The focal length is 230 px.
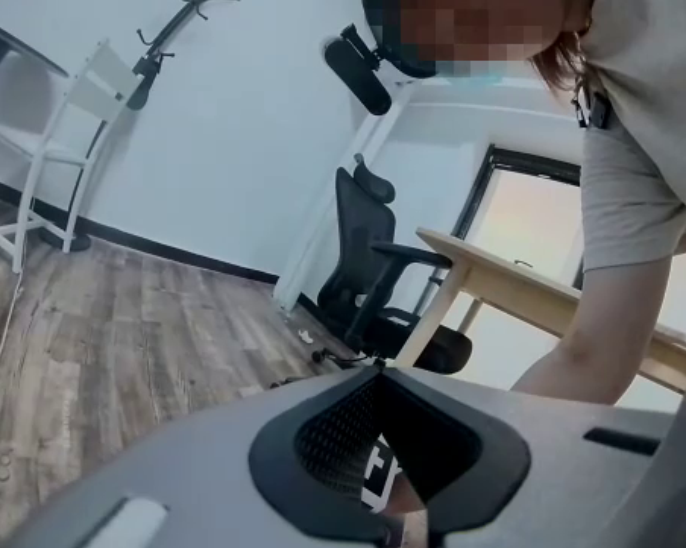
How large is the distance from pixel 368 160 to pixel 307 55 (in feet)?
3.049

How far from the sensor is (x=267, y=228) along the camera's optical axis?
172.5 centimetres

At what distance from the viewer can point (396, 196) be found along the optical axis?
5.017 feet

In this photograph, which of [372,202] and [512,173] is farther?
[512,173]

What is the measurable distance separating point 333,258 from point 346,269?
0.754m

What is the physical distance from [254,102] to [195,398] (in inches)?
63.29

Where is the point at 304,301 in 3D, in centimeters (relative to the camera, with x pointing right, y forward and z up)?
(-29.2, 173.6, -20.6)

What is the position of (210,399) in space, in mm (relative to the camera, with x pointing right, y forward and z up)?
(-411, 627, -385)

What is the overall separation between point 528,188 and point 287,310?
1.920m

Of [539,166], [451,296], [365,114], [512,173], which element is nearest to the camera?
[451,296]

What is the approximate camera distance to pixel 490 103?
45.14 inches

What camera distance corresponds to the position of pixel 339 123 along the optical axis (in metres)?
1.699

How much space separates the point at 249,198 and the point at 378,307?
132.7 centimetres

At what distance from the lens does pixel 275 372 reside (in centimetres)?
92.0

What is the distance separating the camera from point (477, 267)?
0.438m

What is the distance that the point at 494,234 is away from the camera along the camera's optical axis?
4.485ft

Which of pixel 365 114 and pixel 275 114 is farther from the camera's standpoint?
pixel 365 114

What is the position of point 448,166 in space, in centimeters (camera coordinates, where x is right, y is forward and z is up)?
(69.2, 132.0, 72.2)

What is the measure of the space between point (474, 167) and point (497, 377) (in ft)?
4.565

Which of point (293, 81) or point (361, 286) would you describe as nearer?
point (361, 286)

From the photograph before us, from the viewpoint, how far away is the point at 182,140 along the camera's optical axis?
1101 millimetres

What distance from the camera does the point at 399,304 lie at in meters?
1.386

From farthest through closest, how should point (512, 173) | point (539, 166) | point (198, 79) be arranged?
point (512, 173), point (539, 166), point (198, 79)
